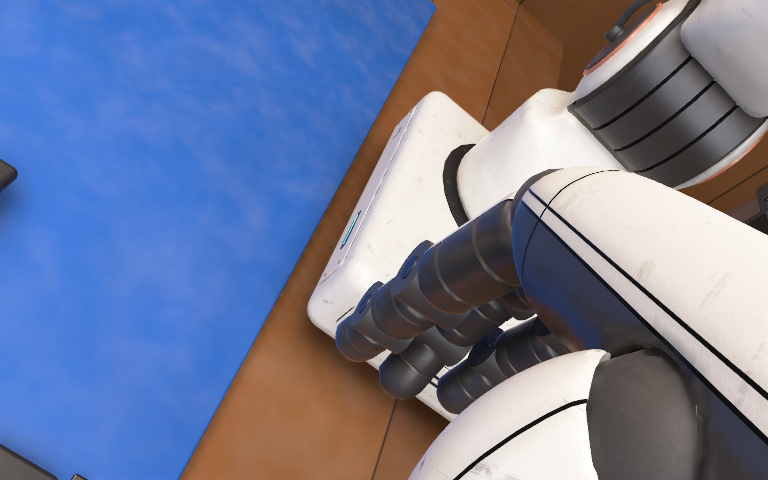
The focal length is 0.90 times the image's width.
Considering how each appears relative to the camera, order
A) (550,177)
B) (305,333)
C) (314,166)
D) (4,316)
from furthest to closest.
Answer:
(314,166) → (305,333) → (4,316) → (550,177)

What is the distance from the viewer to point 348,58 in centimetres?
80.3

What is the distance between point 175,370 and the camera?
466 millimetres

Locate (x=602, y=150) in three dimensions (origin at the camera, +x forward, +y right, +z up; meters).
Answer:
(0.548, 0.172, 0.071)

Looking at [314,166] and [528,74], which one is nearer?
[314,166]

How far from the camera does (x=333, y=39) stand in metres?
0.805

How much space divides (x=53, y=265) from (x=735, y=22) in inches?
18.02

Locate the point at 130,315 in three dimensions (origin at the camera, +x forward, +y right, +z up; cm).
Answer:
(46.7, -17.1, -5.1)

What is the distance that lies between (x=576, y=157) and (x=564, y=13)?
3.703ft

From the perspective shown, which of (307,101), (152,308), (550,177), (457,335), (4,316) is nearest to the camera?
(550,177)

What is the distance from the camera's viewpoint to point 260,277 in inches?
21.72

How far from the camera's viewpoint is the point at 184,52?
0.640 metres

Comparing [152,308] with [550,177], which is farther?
[152,308]

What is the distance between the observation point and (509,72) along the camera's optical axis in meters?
1.073

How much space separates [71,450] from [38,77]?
28.7 centimetres

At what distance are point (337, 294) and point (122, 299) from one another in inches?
5.80

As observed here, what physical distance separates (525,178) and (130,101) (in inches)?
12.91

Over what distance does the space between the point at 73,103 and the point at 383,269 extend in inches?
10.69

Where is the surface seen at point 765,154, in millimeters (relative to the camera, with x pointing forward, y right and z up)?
(1639, 901, 202)

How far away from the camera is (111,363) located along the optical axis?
442 mm

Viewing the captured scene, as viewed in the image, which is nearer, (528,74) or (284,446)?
(284,446)

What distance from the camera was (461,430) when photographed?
112 millimetres

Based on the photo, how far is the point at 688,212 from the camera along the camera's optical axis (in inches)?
4.79
